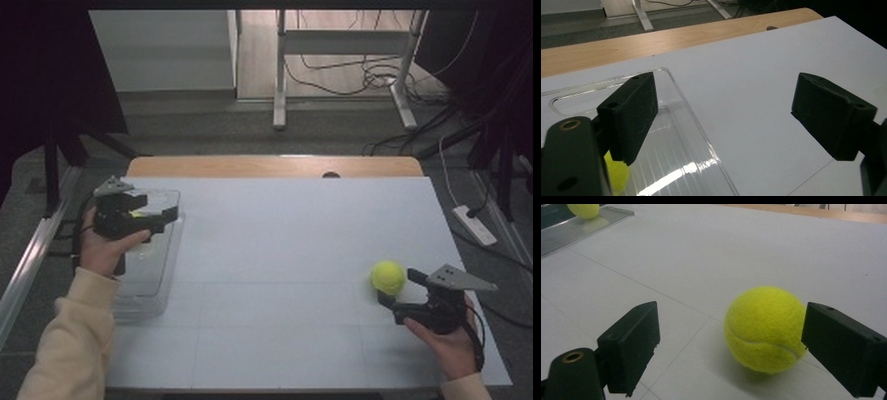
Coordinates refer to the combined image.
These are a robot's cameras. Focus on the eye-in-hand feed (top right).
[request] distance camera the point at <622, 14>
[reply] 154.2 centimetres.
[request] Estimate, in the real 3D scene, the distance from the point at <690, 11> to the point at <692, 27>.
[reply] 151.5 centimetres.
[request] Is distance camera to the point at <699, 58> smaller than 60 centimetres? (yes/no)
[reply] Yes.
